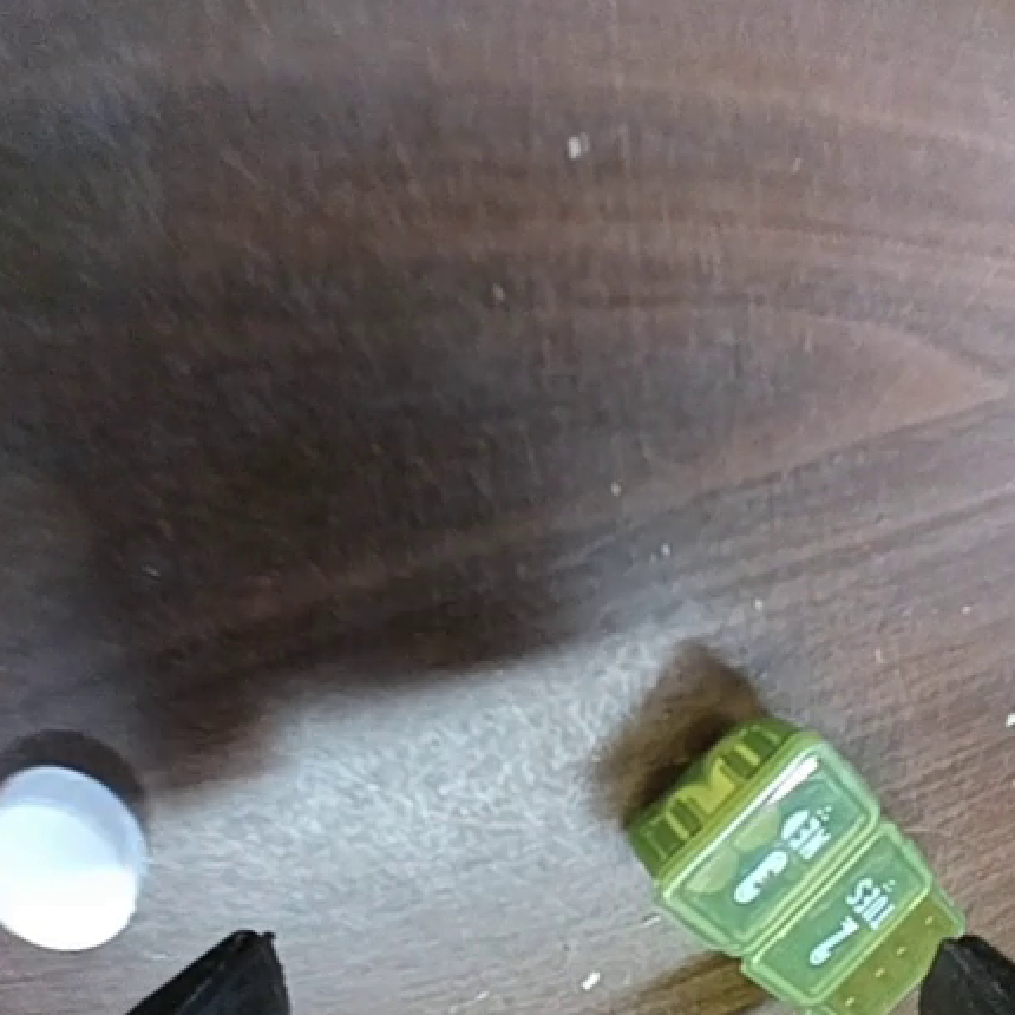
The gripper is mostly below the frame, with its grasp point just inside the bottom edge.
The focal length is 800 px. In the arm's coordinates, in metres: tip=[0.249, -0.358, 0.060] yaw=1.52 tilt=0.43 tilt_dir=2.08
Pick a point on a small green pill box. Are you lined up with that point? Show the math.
Small green pill box: at (791, 865)
Where the gripper would land: (505, 817)
Gap right in the picture ≈ 0.045 m
Gap up in the picture ≈ -0.006 m
Picture right, in the arm's axes = (cos(yaw), sin(yaw)) = (cos(1.52), sin(1.52)) = (0.051, 0.999)
Picture up, in the arm's axes = (-sin(yaw), cos(yaw)) = (-0.999, 0.051)
Move = gap right · picture right + gap up · picture up = 0.045 · (0.051, 0.999) + (-0.006) · (-0.999, 0.051) = (0.008, 0.045) m
New position = tip + move = (0.249, -0.358) + (0.008, 0.045) = (0.257, -0.313) m
Length of the move = √(0.008² + 0.045²) = 0.046 m
Lined up (within 0.02 m)? 0.046 ≥ 0.02, so no
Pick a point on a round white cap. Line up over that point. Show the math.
Round white cap: at (55, 858)
Where the gripper would land: (505, 817)
Gap right in the picture ≈ -0.079 m
Gap up in the picture ≈ 0.007 m (as if seen from straight overhead; perspective puts the point's pixel below the landing spot)
Picture right, in the arm's axes = (cos(yaw), sin(yaw)) = (cos(1.52), sin(1.52)) = (0.051, 0.999)
Picture up, in the arm's axes = (-sin(yaw), cos(yaw)) = (-0.999, 0.051)
Move = gap right · picture right + gap up · picture up = -0.079 · (0.051, 0.999) + 0.007 · (-0.999, 0.051) = (-0.011, -0.079) m
New position = tip + move = (0.249, -0.358) + (-0.011, -0.079) = (0.238, -0.437) m
Length of the move = √((-0.011)² + (-0.079)²) = 0.080 m
Already lined up (within 0.02 m)? 0.080 ≥ 0.02, so no
